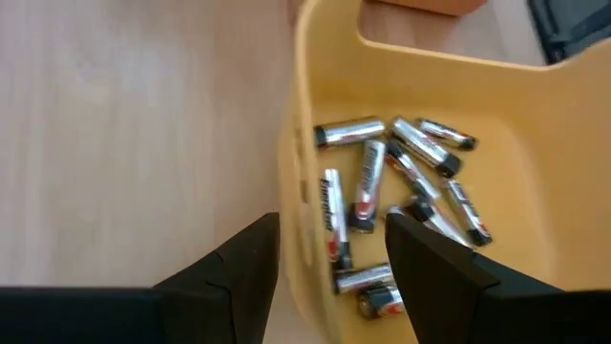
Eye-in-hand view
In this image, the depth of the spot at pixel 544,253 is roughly 193mm.
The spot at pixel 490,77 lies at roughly 181mm from the camera.
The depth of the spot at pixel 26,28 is 147mm.
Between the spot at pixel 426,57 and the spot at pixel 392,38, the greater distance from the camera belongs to the spot at pixel 392,38.
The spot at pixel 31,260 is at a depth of 123mm.
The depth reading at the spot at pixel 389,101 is 191mm.
